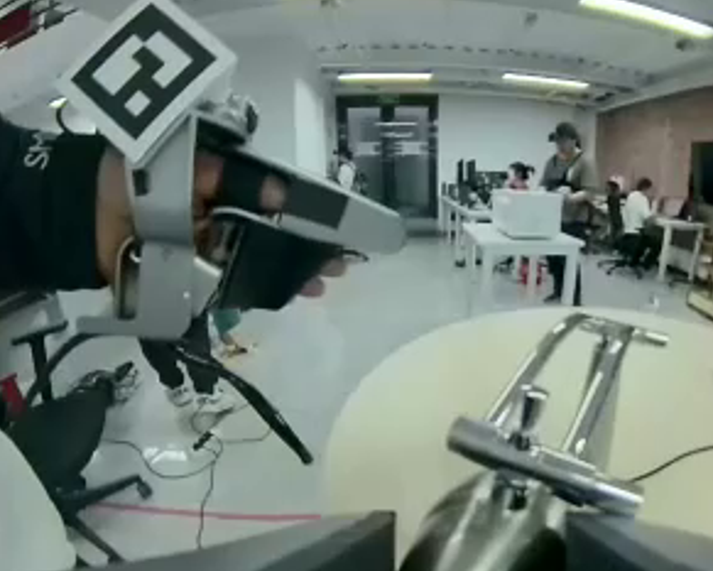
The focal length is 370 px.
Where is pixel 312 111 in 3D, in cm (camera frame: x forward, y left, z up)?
(488.3, 65.0, 225.9)

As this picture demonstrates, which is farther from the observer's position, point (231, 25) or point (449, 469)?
point (231, 25)

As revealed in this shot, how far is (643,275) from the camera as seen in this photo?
3.429 m

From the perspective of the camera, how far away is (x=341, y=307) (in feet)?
11.074

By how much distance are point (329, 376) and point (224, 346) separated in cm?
89.9

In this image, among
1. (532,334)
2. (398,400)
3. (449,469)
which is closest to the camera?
(449,469)

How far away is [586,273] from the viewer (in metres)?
3.687

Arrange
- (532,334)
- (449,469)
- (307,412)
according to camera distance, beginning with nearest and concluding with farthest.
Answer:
(449,469) < (532,334) < (307,412)

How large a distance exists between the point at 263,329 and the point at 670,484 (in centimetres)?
297.6

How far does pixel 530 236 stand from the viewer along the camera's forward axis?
1.848 m

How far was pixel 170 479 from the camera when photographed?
149.4 centimetres

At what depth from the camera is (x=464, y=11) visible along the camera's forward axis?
125.81 inches

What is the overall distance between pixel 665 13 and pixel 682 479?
3177 millimetres

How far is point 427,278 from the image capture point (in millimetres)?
4039

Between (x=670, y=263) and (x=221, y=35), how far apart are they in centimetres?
596.9

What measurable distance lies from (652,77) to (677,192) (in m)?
1.774

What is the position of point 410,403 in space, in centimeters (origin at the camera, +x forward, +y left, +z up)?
(56.1, -7.9, -18.4)

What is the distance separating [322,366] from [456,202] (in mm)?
2829

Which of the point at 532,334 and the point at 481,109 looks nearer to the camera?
the point at 532,334

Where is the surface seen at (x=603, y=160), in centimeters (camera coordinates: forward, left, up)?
(520.5, -399.4, 227.4)

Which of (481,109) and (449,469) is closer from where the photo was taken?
(449,469)

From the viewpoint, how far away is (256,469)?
4.935 feet

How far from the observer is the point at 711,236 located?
8.929 ft
